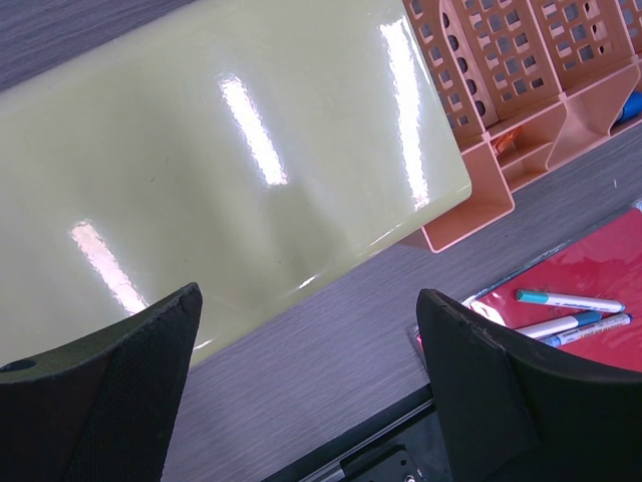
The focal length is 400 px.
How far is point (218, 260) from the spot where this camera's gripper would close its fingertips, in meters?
0.060

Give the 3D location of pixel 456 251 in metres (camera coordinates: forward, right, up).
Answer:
(0.417, 0.143, -0.009)

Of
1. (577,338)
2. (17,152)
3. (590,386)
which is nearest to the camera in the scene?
(590,386)

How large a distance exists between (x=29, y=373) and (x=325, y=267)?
145mm

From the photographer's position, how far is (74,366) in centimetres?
7.3

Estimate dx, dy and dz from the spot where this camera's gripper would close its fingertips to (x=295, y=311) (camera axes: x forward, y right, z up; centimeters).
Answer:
(23.8, -2.3, -4.9)

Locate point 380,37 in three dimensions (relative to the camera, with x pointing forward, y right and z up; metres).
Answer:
(0.189, 0.028, 0.099)

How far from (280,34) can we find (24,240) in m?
0.143

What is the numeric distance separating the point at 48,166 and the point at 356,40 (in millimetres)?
148

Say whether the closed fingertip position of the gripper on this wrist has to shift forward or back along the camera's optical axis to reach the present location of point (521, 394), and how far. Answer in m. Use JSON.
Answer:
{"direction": "back", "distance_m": 0.072}

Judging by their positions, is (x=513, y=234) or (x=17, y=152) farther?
(x=513, y=234)

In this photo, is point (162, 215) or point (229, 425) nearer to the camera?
point (162, 215)

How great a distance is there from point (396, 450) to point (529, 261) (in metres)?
0.252

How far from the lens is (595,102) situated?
39.0 cm

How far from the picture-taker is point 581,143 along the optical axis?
15.69 inches

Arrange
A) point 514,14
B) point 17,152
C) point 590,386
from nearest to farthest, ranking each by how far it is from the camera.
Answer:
point 590,386
point 17,152
point 514,14

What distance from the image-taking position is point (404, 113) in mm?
199

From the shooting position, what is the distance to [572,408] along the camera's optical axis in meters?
0.062

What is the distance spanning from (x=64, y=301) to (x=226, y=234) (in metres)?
0.076

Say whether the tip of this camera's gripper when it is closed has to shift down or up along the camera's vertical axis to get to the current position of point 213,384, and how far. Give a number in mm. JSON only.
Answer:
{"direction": "down", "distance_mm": 117}

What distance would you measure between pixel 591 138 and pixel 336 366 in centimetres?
35.0

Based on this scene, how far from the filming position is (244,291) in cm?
19.3

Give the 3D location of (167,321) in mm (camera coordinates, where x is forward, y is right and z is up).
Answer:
(113, -45, -23)

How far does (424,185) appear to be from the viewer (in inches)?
8.25

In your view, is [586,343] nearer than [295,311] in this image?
No

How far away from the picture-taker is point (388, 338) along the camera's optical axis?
1.341ft

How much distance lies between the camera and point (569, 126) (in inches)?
15.95
